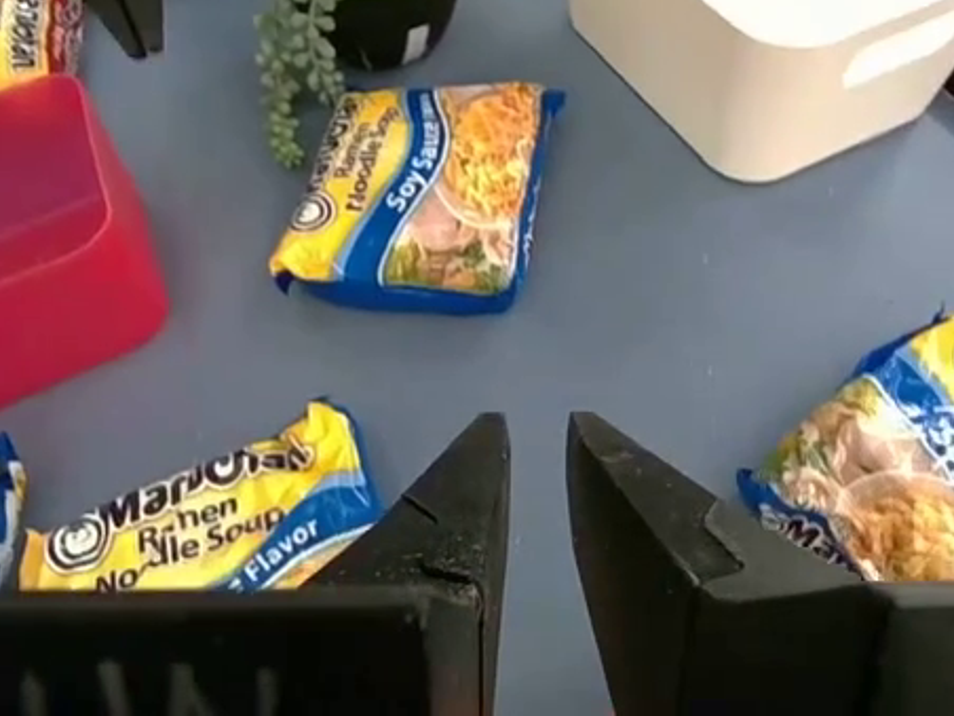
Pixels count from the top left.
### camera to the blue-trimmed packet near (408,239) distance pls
28.8 centimeters

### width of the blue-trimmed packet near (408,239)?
10.2 centimeters

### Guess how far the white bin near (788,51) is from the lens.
25.5 centimeters

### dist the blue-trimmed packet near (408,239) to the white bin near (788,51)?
16.3 centimeters

